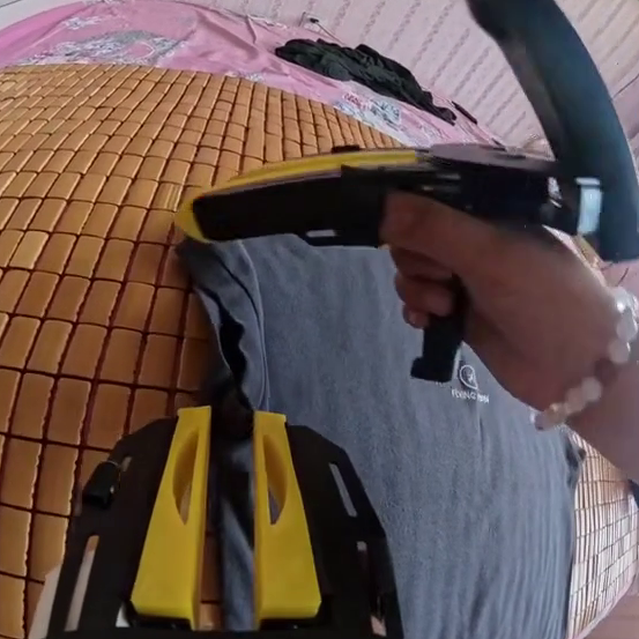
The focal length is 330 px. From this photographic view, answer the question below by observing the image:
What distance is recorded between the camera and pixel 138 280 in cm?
23.2

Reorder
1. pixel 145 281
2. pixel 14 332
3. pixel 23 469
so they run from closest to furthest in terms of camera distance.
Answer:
pixel 23 469 < pixel 14 332 < pixel 145 281

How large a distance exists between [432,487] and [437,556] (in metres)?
0.061

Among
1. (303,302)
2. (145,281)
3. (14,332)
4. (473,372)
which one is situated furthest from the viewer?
(473,372)

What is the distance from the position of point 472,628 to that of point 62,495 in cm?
37.8

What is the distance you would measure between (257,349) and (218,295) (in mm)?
50

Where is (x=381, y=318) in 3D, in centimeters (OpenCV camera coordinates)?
(6.1, -0.3, 32.6)

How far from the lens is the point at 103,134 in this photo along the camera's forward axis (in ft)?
1.051

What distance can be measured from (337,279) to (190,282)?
0.460 ft

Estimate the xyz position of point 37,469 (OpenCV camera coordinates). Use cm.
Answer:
(-16.9, 8.3, 12.9)

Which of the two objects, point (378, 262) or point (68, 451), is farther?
point (378, 262)

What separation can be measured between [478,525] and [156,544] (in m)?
0.325

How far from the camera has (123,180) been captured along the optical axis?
0.285 meters

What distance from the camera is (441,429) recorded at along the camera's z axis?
294mm

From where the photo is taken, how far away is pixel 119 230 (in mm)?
251

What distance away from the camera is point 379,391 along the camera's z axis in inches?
10.90

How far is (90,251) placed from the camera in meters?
0.228

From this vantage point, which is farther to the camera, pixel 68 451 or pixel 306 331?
pixel 306 331

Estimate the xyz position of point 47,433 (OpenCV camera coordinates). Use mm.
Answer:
(-166, 63, 143)

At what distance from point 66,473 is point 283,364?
0.172 meters

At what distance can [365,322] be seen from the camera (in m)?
0.311

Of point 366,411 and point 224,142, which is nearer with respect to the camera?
point 366,411

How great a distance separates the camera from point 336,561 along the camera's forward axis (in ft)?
0.199
